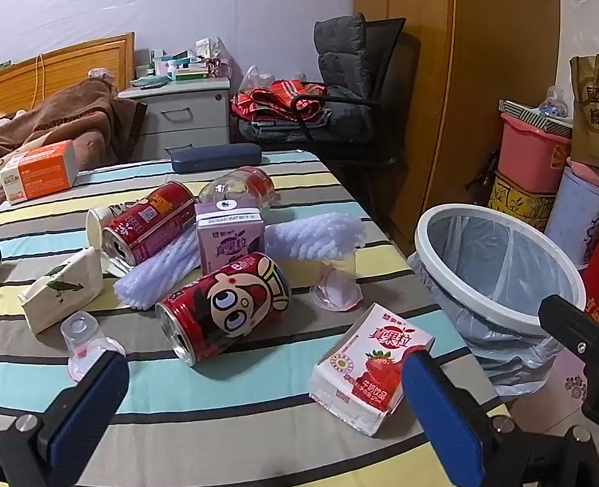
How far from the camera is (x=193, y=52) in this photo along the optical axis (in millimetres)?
1221

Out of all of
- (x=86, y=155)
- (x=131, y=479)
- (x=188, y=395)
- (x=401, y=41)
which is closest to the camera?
(x=131, y=479)

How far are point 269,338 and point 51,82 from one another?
1.622m

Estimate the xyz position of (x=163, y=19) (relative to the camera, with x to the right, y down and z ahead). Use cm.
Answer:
(-58.9, -104.8, 115.7)

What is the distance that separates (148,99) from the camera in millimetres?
948

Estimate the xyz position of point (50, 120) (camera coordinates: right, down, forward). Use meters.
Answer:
(-0.819, -0.434, 0.805)

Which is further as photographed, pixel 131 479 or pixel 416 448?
pixel 416 448

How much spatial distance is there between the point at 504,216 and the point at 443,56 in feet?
2.065

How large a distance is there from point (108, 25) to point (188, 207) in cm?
149.1

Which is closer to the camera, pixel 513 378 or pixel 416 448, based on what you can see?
pixel 416 448

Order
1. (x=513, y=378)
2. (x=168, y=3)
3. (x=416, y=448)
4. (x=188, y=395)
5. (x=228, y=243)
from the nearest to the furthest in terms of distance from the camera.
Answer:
1. (x=416, y=448)
2. (x=188, y=395)
3. (x=228, y=243)
4. (x=513, y=378)
5. (x=168, y=3)

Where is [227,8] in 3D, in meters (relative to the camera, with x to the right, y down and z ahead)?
(-0.297, -1.097, 1.203)

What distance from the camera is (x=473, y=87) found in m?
0.813

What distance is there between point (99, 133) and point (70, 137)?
0.096 metres

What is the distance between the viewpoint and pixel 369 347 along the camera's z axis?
0.189 metres

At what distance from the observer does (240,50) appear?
1.331m

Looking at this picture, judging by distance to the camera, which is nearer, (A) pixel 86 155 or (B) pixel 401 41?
(A) pixel 86 155

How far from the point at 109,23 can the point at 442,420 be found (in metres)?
1.740

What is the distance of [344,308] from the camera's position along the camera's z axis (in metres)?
0.259

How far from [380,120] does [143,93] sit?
78.4 centimetres

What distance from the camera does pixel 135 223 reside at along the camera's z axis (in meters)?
0.250

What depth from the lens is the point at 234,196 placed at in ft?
0.881

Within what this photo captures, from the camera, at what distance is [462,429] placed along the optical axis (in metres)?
0.066
